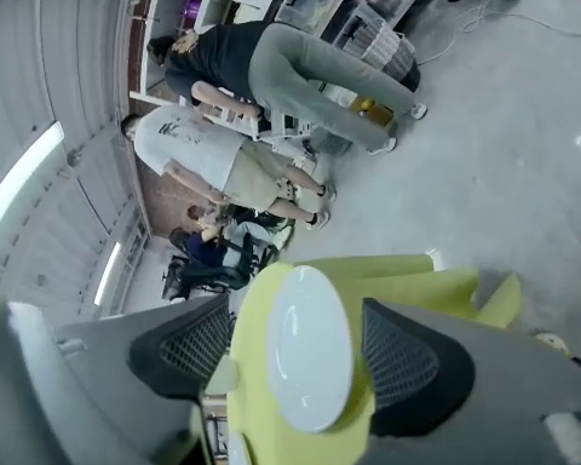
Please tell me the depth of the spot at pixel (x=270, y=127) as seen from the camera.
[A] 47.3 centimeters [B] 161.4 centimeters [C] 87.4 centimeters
[C]
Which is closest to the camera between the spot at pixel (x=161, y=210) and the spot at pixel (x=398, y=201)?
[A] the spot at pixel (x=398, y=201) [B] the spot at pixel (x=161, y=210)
[A]
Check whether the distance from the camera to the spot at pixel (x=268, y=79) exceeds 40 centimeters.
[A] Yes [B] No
[A]
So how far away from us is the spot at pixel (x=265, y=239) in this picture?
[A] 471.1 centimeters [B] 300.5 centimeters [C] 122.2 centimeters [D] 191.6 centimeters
[D]
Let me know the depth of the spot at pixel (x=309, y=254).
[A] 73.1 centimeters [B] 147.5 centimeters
[B]
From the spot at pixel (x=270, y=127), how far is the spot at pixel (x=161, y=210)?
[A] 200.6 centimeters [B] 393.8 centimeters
[B]
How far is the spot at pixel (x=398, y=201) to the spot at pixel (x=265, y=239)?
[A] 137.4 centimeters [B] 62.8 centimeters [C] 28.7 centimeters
[A]
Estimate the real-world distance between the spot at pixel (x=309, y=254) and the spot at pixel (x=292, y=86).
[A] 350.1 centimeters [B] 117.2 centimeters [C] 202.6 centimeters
[B]
